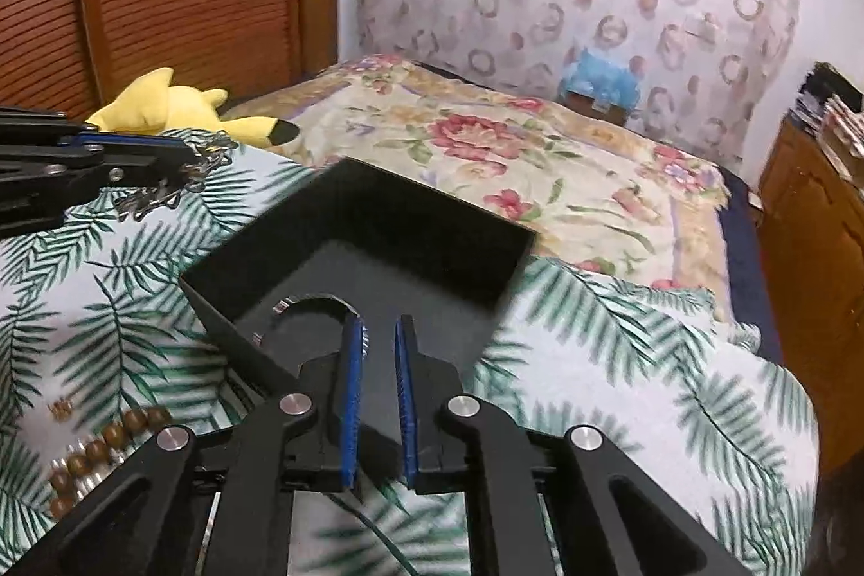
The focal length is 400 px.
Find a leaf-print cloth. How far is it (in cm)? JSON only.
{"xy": [82, 312], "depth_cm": 21.4}
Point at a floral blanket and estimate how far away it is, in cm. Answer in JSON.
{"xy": [611, 201], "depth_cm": 80.9}
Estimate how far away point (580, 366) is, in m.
0.191
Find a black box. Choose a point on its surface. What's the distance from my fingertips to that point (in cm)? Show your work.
Where the fingertips would meet: at (381, 340), depth ~ 12.9 cm
Black box: at (368, 236), depth ~ 25.5 cm
Ahead = object depth - fingertip depth = 25.5 - 12.9 = 12.6 cm
Right of the fingertips ~ -0.7 cm
Down from the fingertips ~ -3.3 cm
Straight-line distance = sqrt(ahead**2 + right**2 + down**2) = sqrt(12.6**2 + (-0.7)**2 + (-3.3)**2) = 13.0 cm
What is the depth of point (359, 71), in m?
1.298
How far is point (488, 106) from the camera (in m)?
1.184
